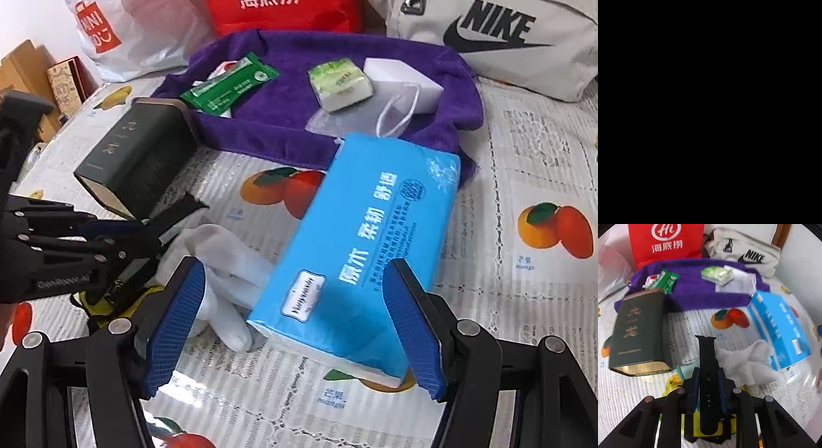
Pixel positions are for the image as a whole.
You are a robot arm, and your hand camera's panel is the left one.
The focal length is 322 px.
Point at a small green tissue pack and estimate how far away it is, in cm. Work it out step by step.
Location: (340, 81)
Edge pixels: (315, 93), (365, 74)
Span in the image = √((365 - 315)² + (93 - 74)²) = 53 px
Physical span ≈ 5.4 cm
Distance = focal length × physical span / span in the image = 322 × 5.4 / 53 = 32.8 cm
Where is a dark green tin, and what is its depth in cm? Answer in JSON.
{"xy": [142, 154], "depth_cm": 27.4}
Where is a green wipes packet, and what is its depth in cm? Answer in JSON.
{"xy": [230, 87], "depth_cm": 38.5}
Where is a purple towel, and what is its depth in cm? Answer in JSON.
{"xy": [288, 97], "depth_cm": 37.4}
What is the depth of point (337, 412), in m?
0.16
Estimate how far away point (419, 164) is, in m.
0.20
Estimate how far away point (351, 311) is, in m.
0.15
